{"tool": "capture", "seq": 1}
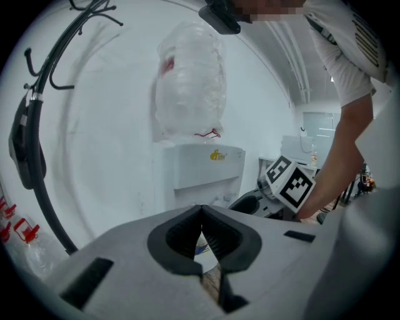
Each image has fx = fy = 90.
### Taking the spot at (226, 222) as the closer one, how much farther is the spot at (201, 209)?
3.0 cm

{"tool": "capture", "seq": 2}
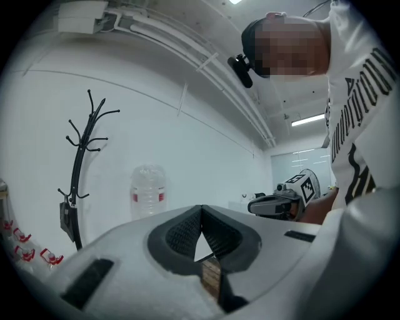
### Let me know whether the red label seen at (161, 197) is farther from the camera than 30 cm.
Yep

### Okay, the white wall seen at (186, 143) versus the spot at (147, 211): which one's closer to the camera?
The spot at (147, 211)

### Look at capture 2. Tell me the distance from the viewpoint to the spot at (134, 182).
57.7 cm

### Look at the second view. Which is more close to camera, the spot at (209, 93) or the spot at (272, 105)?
The spot at (209, 93)

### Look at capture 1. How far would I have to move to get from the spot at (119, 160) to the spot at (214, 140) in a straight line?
40.9 cm

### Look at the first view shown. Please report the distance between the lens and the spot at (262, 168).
104.3 cm

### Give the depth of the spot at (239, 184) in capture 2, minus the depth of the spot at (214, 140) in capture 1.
156.7 cm

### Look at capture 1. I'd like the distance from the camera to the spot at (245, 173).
87.8 cm

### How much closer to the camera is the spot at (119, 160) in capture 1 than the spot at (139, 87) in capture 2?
53.1 cm

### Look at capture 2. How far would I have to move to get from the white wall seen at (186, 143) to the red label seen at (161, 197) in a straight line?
75.3 cm

